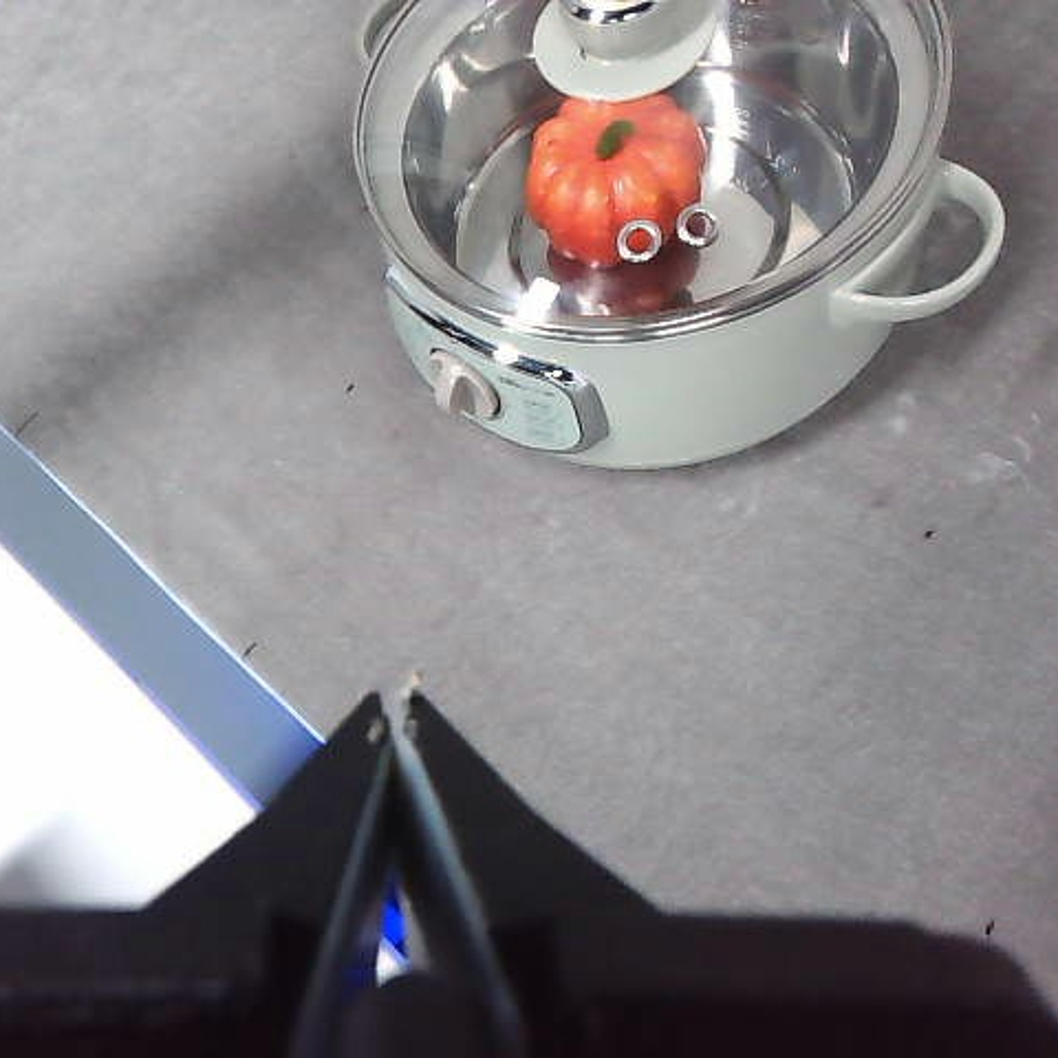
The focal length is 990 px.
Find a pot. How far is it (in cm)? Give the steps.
Location: (708, 364)
Opposite edges: (380, 235), (1006, 235)
Size in the image = 1006 - 380 = 626 px
Physical size ≈ 24.1 cm
Depth = focal length × physical size / size in the image = 990 × 24.1 / 626 = 38.1 cm
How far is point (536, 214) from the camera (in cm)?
47.5
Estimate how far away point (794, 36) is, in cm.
46.1
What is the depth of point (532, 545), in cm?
49.9
